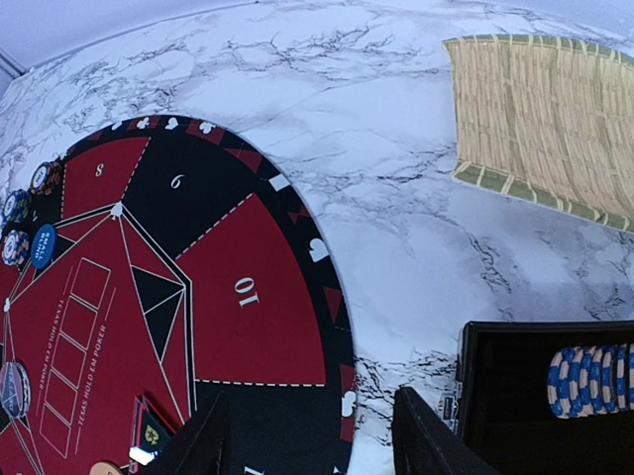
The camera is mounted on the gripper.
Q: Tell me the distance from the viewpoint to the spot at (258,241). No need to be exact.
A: 229 mm
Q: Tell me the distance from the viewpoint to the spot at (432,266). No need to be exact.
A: 198 mm
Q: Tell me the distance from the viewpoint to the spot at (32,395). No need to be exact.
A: 235 mm
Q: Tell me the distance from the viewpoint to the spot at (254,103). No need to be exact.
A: 275 mm
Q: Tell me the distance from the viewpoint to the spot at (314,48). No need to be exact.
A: 283 mm
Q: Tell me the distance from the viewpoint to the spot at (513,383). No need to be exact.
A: 141 mm
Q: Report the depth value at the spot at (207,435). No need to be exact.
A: 71 mm
